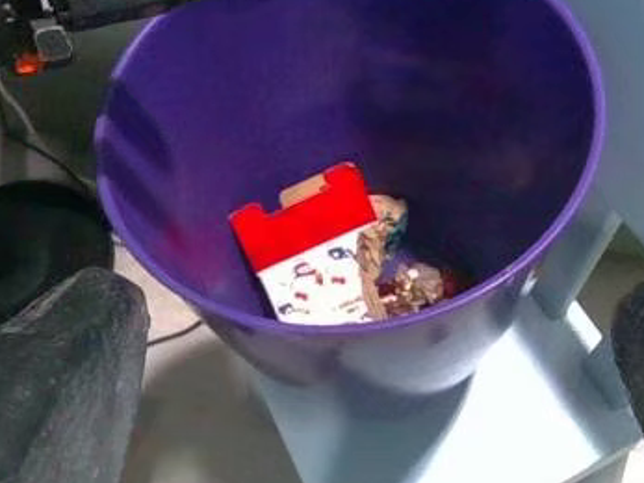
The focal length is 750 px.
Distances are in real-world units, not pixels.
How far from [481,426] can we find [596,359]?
0.360ft

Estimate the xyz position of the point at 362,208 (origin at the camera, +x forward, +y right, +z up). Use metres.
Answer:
(0.635, 0.034, 0.027)

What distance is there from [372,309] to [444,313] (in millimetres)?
269

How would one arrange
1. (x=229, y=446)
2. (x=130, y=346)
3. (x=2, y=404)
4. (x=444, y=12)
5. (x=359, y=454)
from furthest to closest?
(x=229, y=446) → (x=359, y=454) → (x=444, y=12) → (x=130, y=346) → (x=2, y=404)

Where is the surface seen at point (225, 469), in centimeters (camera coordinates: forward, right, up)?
(90.2, -11.6, -27.4)

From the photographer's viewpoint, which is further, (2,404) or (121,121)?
(121,121)

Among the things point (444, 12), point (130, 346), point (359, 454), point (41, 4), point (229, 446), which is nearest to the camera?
point (130, 346)

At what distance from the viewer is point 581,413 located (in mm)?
622

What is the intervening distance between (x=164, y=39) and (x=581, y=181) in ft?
0.872

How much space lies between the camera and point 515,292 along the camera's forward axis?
1.236ft

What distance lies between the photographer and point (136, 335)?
97 mm

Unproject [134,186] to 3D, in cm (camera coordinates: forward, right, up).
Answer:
(45.2, -11.2, 3.3)

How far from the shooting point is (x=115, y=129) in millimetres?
442

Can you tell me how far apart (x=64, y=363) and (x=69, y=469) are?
0.033 feet

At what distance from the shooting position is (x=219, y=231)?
58.5 cm

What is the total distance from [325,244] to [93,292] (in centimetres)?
55.0

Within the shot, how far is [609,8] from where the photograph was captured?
17.40 inches

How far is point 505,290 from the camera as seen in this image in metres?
0.358

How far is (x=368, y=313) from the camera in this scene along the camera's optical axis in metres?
0.611

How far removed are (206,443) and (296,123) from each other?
48.5cm

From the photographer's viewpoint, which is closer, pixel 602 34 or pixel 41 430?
pixel 41 430

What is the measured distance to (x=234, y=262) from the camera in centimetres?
60.8

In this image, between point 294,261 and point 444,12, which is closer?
point 444,12
